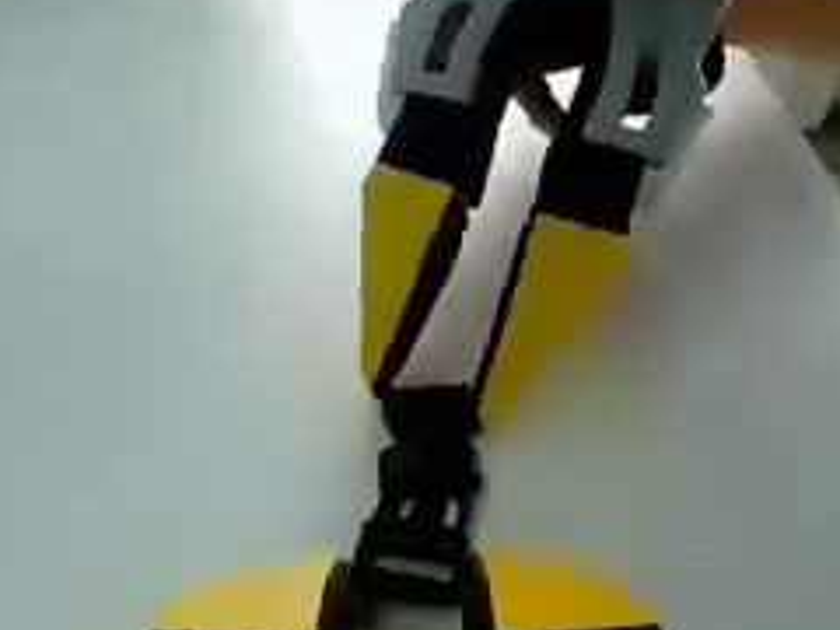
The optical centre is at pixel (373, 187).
> Relative to the camera, where is the black plastic buckle? Axes are x right, y forward, z up; units are centimetres.
0.6, 11.9, -5.7
